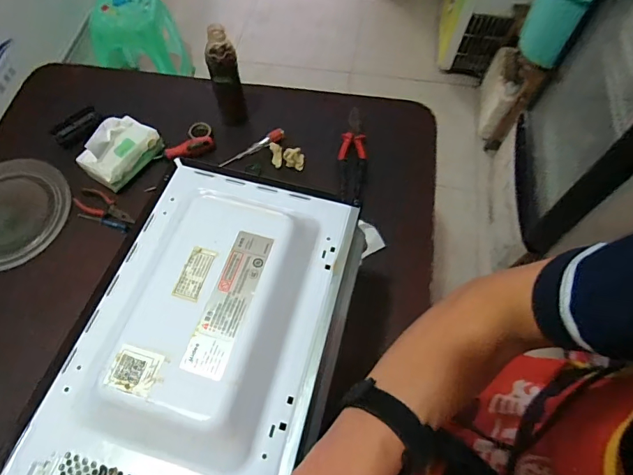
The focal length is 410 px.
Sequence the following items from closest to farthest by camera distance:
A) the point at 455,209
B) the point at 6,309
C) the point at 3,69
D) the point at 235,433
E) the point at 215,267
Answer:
the point at 235,433
the point at 215,267
the point at 6,309
the point at 3,69
the point at 455,209

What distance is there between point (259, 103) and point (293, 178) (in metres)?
0.197

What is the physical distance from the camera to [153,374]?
1.085ft

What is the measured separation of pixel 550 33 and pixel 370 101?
880 millimetres

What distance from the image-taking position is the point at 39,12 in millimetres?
1523

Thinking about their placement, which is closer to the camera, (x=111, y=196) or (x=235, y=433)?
(x=235, y=433)

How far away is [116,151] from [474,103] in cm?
164.4

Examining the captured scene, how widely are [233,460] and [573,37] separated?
1519 millimetres

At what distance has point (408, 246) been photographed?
778 millimetres

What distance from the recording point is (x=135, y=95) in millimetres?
906

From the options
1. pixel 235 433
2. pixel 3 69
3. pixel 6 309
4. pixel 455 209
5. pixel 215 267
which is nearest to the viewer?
pixel 235 433

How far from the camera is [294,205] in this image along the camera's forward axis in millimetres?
464

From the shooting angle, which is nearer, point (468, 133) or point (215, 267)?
point (215, 267)

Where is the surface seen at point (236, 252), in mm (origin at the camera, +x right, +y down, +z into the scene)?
(-79, 15, 396)

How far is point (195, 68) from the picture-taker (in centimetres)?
192.7

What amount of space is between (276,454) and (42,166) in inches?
31.60

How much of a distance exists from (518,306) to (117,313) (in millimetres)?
345

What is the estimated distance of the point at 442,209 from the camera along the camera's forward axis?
1.698 m

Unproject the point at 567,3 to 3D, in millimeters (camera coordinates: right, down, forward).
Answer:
(776, -729, 1338)

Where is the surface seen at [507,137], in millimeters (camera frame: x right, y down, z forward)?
(755, -394, 1684)

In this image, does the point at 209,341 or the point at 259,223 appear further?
the point at 259,223

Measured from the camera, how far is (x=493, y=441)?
0.418m

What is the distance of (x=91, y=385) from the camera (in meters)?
0.346
